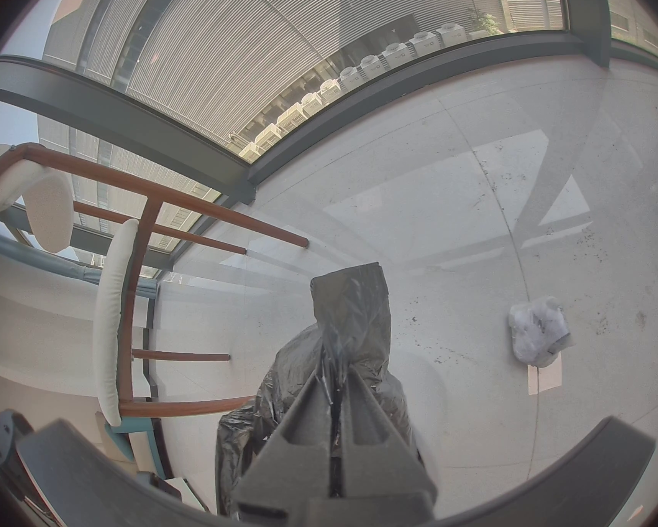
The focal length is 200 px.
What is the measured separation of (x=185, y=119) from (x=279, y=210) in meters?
0.526

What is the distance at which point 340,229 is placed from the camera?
1.673ft

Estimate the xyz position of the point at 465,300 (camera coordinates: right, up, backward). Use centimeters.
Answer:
(24.2, -6.6, -30.5)

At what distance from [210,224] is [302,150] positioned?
77.7cm

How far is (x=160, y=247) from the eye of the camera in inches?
58.63

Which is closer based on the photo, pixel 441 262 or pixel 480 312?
pixel 480 312

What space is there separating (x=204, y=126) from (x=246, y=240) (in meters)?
0.491

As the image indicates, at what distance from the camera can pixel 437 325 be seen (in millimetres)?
325

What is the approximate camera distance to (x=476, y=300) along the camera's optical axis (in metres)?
0.293

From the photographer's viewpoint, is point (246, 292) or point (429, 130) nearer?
point (429, 130)

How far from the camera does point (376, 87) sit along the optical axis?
48.4 centimetres

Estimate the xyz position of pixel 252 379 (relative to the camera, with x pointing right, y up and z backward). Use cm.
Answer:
(-26.1, -38.6, -58.8)

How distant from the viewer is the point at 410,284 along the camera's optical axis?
37.3 cm

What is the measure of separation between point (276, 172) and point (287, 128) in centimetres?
18.4

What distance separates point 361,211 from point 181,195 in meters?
0.396

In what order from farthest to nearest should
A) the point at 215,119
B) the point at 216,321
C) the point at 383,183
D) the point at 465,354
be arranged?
the point at 216,321 → the point at 215,119 → the point at 383,183 → the point at 465,354

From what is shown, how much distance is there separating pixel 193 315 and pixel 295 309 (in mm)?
871

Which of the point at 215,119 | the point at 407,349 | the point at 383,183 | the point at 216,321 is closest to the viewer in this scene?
the point at 407,349

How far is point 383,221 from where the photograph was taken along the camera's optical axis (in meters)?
0.441

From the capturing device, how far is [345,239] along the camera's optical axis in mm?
493

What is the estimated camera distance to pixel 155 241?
141.1 cm

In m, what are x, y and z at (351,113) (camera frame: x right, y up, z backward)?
(0.069, 0.489, -0.553)

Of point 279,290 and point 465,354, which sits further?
point 279,290
